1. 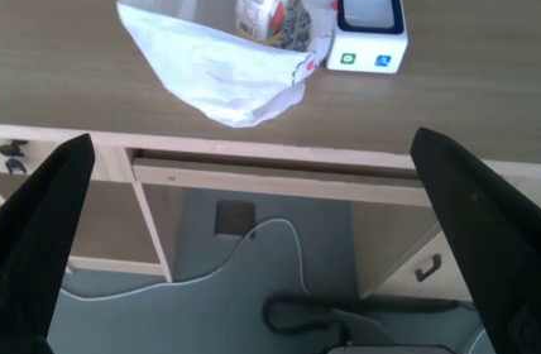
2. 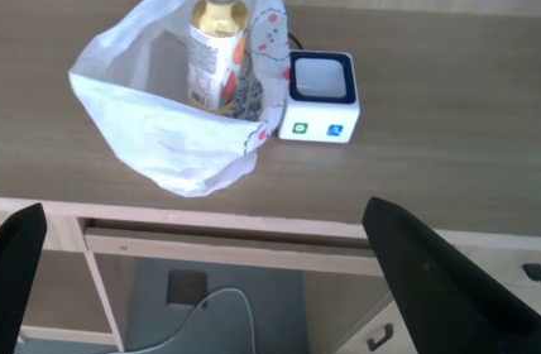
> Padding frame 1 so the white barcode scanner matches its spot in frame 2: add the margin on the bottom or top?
Top
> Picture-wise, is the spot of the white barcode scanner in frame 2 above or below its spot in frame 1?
Below
